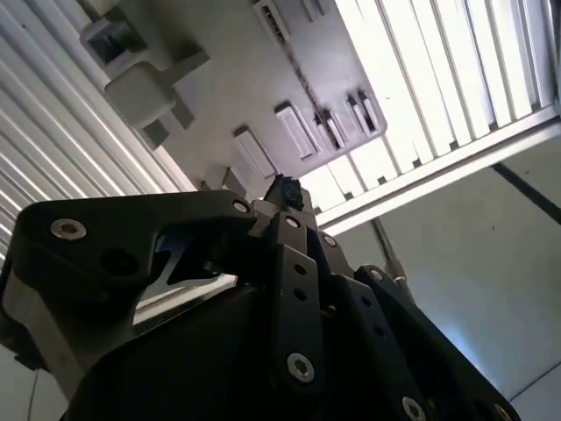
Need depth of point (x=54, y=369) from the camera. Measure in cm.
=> 6 centimetres
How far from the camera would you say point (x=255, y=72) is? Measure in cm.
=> 31 centimetres
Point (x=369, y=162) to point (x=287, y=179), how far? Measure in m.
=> 0.23 metres
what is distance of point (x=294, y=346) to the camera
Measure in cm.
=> 7 centimetres
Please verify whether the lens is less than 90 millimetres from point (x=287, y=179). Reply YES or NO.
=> NO
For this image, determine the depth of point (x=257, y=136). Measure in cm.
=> 34 centimetres
